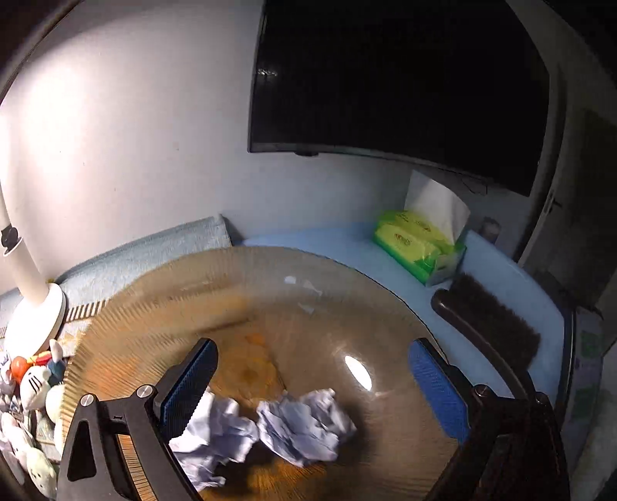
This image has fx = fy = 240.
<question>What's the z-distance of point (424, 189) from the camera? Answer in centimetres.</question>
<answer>Roughly 34.1 cm from the viewpoint.</answer>
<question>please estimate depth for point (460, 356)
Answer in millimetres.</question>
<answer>About 234 mm.</answer>
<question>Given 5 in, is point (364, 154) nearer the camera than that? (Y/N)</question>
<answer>N</answer>
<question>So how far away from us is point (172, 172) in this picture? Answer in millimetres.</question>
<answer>Point (172, 172) sits about 262 mm away.</answer>
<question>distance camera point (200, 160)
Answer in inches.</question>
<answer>It's 10.7 in away.</answer>
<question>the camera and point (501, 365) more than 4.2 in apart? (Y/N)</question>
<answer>Y</answer>
